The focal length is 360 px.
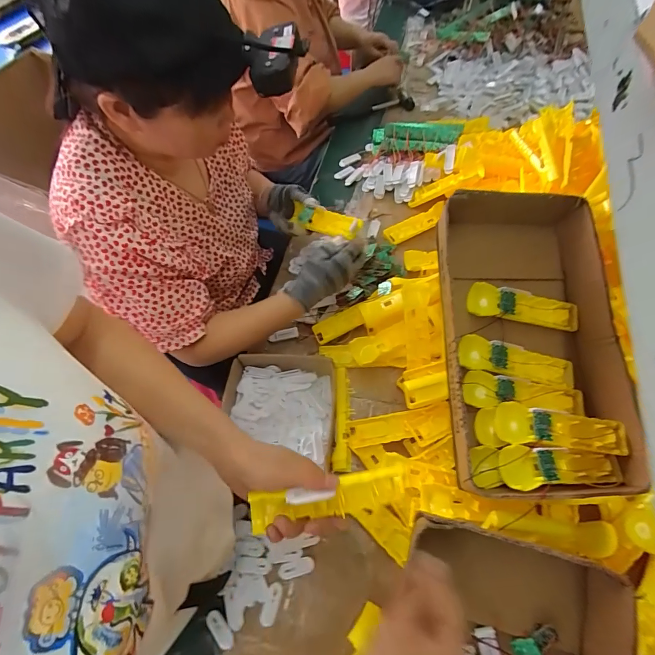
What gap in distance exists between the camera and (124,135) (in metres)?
0.466

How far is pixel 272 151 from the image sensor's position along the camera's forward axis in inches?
45.49

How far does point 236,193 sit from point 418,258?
376 millimetres

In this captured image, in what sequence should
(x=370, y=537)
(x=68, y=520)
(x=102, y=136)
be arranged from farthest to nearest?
(x=370, y=537) → (x=102, y=136) → (x=68, y=520)

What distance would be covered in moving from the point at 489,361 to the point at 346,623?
0.407 m

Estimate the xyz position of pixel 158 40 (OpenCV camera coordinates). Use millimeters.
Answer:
(-162, -275, 348)

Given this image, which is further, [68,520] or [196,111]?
[196,111]

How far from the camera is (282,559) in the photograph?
52.6cm

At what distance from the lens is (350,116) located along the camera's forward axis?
3.361 feet

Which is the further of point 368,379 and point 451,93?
point 451,93

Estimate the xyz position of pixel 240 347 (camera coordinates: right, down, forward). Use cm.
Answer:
(-14.2, 3.2, 59.6)

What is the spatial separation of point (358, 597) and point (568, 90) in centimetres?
129.8

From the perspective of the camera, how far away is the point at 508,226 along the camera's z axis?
587 millimetres

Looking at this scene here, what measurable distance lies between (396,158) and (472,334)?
0.534 meters

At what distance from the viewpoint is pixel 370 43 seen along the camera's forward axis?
1.081m

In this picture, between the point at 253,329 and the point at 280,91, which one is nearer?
the point at 280,91

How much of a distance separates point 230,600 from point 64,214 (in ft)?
1.831

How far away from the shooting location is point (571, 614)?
0.409 meters

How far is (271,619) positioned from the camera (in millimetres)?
491

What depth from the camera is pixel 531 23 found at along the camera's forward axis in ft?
3.461

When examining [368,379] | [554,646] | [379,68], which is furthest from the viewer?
[379,68]

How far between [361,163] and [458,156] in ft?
0.844

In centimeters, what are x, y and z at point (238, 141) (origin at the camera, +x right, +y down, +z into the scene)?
(-17.9, -37.3, 72.8)
